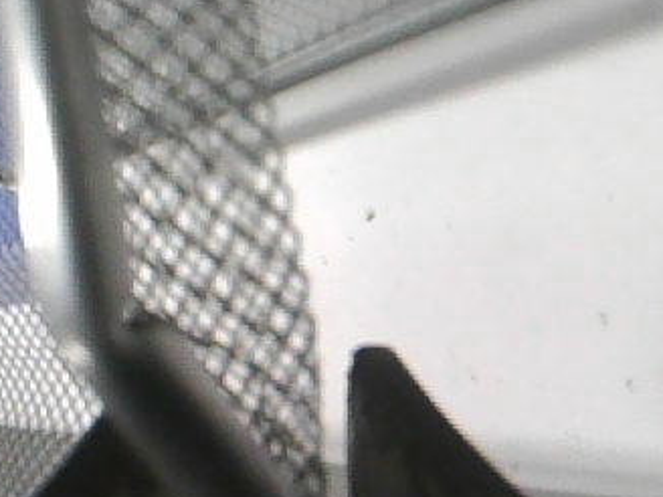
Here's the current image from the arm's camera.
<question>The surface at (581,392) is how far from the camera?</question>
<answer>0.186 m.</answer>
<question>The surface at (273,453) is how far from the camera?</question>
<answer>0.092 m.</answer>
<question>The surface at (502,403) is how far from the camera?</question>
<answer>0.200 m.</answer>
<question>The surface at (569,255) is how far from the camera?</question>
<answer>0.181 m.</answer>
<question>The surface at (564,401) is how far from the camera?</question>
<answer>0.189 m.</answer>
